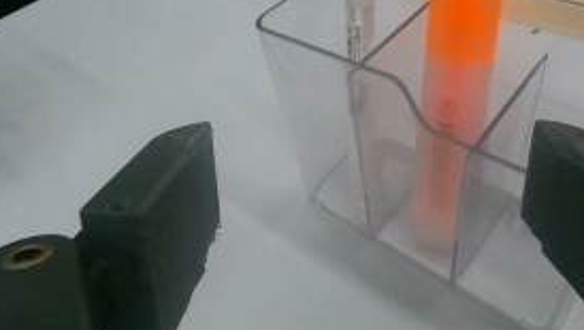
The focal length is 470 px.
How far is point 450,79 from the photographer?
163 millimetres

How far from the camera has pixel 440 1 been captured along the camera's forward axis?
15.4 cm

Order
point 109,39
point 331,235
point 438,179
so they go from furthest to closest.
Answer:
point 109,39
point 331,235
point 438,179

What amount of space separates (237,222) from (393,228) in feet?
0.27

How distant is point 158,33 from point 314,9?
228 mm

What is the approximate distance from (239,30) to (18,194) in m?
0.18

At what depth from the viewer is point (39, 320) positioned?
58 millimetres

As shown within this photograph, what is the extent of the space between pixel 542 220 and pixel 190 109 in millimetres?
248

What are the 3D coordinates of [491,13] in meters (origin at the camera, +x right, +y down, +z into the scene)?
(0.068, -0.051, 0.150)

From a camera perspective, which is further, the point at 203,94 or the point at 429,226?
the point at 203,94

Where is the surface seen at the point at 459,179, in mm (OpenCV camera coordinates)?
(52, 5, 139)

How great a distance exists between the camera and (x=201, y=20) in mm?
374

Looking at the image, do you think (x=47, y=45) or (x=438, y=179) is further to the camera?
(x=47, y=45)

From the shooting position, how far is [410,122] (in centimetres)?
13.8

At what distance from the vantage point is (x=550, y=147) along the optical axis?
0.09m

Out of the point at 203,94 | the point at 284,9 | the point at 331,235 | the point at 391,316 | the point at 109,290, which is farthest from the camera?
the point at 203,94

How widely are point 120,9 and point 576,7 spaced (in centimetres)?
37.0

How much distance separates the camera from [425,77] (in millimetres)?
167

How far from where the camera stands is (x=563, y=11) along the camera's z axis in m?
0.14

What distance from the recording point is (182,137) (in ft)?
0.31

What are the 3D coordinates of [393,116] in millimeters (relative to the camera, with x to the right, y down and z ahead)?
(32, -15, 141)

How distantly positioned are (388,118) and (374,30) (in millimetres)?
57

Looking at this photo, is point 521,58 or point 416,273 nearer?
point 521,58
